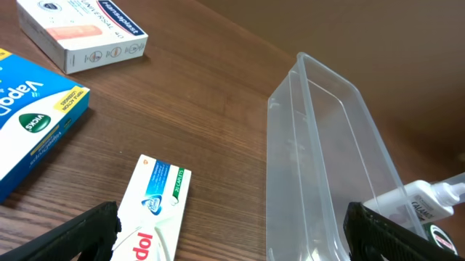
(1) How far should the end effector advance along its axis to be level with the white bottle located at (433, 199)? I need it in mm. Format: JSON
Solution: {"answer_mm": 162}
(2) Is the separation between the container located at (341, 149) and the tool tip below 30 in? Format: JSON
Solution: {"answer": true}
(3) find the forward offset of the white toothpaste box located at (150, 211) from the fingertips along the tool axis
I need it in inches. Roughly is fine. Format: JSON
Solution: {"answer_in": 3}
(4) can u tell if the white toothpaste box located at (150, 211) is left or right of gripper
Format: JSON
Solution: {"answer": "left"}
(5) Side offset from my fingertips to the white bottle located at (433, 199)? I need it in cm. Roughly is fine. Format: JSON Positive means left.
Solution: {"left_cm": -26}
